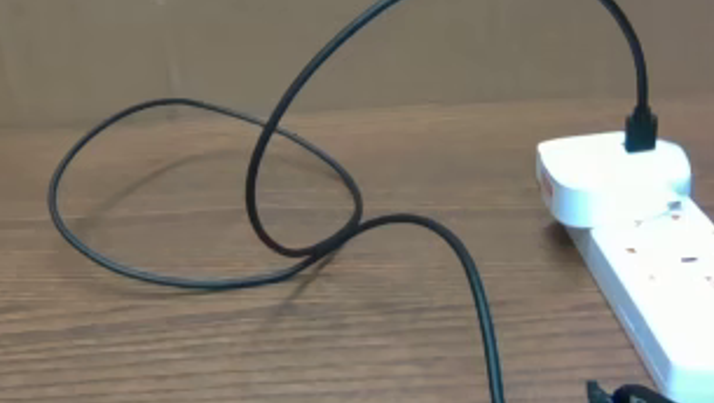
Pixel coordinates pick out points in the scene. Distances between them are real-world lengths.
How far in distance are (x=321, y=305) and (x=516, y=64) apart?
287 mm

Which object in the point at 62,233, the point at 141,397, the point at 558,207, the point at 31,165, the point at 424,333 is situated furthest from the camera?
the point at 31,165

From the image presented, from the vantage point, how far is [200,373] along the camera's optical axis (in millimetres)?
365

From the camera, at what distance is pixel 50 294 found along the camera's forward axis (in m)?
0.423

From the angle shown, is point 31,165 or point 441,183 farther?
point 31,165

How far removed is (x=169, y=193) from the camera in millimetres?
518

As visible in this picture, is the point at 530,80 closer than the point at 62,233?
No

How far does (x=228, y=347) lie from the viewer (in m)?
0.381

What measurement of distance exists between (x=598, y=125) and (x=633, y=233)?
0.181 meters

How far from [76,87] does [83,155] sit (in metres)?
0.077

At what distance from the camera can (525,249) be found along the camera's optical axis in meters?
0.443

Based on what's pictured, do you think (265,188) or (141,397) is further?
(265,188)

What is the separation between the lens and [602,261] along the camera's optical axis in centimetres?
40.2

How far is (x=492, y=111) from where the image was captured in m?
0.604

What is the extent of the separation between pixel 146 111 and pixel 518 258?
0.346m

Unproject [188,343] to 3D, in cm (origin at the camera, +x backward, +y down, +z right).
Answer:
(-38.3, 7.2, -8.6)

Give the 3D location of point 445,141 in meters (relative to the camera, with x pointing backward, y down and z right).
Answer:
(-0.561, -0.044, 0.061)

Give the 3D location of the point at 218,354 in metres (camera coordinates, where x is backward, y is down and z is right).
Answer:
(-0.376, 0.075, -0.069)

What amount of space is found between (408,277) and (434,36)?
0.238 m

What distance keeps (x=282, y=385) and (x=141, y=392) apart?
66mm

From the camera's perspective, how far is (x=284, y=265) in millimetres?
439

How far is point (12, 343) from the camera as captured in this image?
0.387 metres

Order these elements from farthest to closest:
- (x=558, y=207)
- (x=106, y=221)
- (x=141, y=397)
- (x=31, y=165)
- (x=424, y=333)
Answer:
(x=31, y=165), (x=106, y=221), (x=558, y=207), (x=424, y=333), (x=141, y=397)
